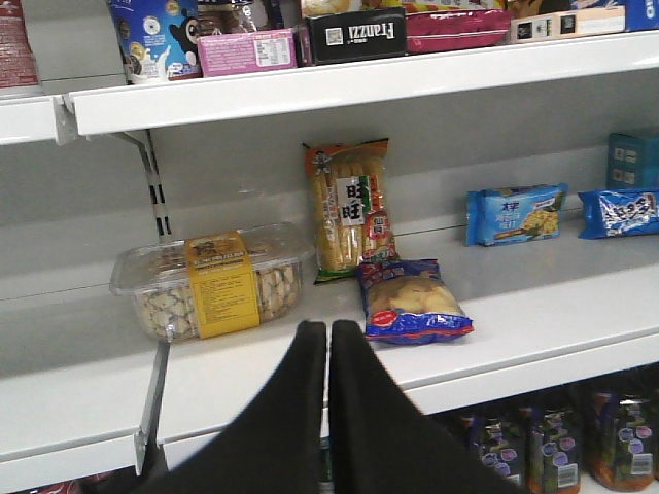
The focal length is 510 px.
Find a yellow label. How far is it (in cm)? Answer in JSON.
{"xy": [222, 278], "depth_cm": 58.1}
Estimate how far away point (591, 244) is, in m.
0.786
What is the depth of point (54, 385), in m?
0.555
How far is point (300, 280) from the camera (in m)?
0.645
